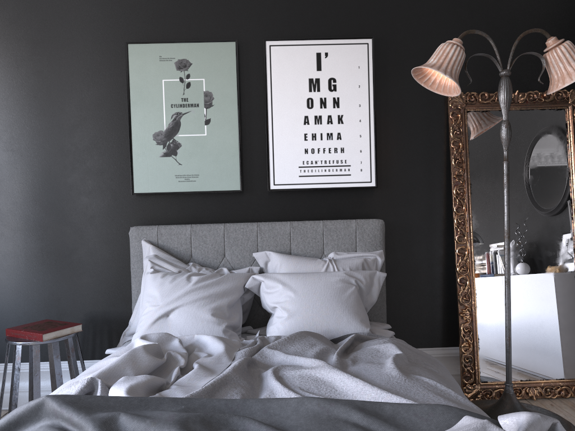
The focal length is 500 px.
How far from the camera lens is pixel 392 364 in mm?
2123

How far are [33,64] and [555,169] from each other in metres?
3.81

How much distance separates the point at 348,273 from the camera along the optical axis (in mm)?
3090

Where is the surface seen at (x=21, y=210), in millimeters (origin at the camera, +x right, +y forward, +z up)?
(-1911, 3579, 106)

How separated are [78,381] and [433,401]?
1.34 m

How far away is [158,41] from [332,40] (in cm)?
123

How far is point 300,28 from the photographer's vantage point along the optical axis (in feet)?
11.7

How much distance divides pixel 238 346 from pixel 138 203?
5.18ft

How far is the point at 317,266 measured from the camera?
10.8ft

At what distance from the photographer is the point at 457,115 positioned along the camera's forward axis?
11.8ft

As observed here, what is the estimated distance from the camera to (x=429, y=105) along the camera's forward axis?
3.62 meters

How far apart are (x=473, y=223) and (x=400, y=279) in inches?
26.0

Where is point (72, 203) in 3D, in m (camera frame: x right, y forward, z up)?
(-1.55, 3.59, 0.16)

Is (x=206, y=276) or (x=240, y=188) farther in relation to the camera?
(x=240, y=188)

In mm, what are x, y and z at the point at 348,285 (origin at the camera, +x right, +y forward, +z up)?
(368, 3005, -365)

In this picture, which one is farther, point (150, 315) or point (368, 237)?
point (368, 237)

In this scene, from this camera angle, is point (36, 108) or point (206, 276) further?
point (36, 108)

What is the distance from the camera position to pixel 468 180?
3547 millimetres

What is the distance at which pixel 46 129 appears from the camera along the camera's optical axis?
356 centimetres

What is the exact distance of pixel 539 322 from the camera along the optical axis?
11.6 ft

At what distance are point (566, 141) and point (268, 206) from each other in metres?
2.21
